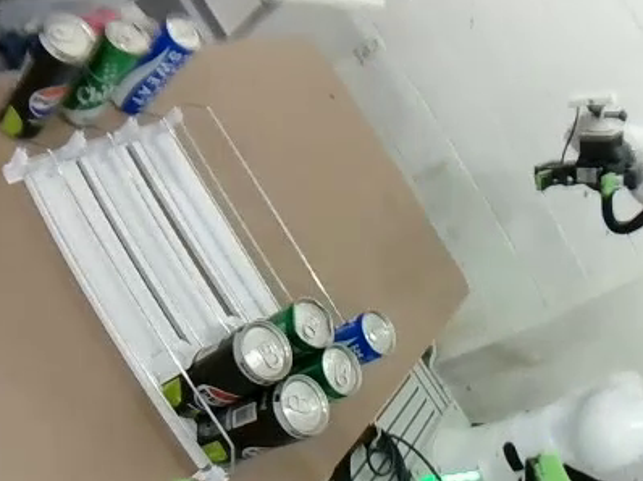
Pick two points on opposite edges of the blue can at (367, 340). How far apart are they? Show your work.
Physical size ≈ 4.8 cm
Opposite edges: (356, 317), (377, 359)
Apparent size = √((377 − 356)² + (359 − 317)²) = 47 px
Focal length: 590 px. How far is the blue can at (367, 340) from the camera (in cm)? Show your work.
Distance = focal length × physical size ÷ apparent size = 590 × 4.8 ÷ 47 = 60.3 cm
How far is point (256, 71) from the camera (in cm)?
86.8
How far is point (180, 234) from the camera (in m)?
0.63
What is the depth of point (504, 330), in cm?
222.1
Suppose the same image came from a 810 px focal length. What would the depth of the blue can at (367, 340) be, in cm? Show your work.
Distance = focal length × physical size ÷ apparent size = 810 × 4.8 ÷ 47 = 82.7 cm
